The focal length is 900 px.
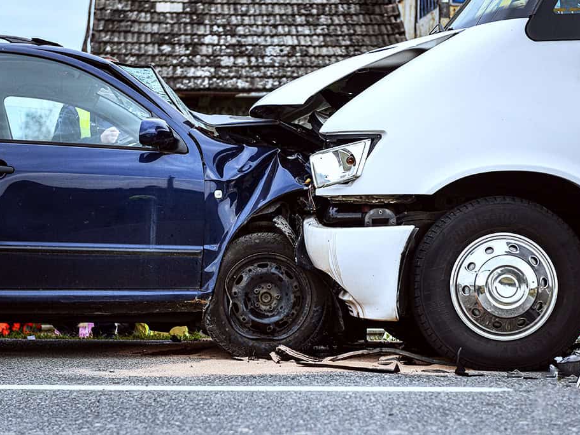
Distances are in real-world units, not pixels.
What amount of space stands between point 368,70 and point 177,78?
7.76 m

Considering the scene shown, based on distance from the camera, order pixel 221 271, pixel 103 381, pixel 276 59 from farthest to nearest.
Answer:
pixel 276 59
pixel 221 271
pixel 103 381

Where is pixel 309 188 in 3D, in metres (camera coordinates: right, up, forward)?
(0.11, 0.16, 4.94)

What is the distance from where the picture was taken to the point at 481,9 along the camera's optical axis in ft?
16.9

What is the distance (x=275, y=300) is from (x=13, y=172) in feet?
5.22

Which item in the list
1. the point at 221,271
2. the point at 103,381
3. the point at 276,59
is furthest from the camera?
the point at 276,59

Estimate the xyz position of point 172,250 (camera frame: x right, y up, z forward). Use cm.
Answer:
(-65, -18, 494)

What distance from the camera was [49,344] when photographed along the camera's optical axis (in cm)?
614

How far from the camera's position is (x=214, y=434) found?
10.3ft

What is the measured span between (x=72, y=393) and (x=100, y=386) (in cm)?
18

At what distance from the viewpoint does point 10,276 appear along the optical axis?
480 cm

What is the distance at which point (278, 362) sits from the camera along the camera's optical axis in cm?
480

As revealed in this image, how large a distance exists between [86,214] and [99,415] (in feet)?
5.52

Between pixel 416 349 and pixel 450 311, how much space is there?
2.46 feet

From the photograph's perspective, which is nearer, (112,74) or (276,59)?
(112,74)

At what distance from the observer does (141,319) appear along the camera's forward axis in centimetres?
508

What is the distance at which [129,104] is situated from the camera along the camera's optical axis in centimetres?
519

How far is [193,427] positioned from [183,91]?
924 centimetres

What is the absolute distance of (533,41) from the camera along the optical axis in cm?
436

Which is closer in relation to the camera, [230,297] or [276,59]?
[230,297]

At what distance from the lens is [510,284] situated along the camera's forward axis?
424cm

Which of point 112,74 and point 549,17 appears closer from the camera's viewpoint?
point 549,17

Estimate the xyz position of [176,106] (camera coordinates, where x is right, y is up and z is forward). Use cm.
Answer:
(-71, 69, 558)
